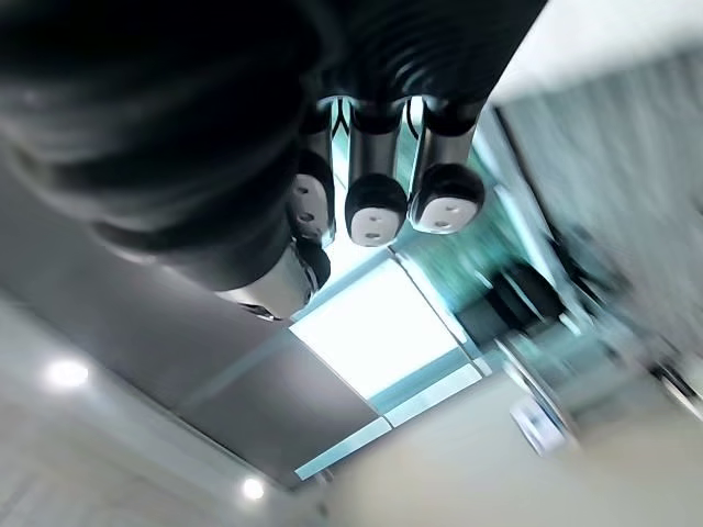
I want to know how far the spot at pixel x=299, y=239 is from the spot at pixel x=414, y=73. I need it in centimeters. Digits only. 6.4
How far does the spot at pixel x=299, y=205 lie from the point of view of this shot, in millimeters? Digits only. 107
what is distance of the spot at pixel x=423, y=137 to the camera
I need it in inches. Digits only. 4.2
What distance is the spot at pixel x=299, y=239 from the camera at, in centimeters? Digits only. 11.7
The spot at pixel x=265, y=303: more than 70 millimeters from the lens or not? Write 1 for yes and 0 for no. 1
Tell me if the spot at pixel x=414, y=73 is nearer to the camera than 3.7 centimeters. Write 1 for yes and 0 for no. 0
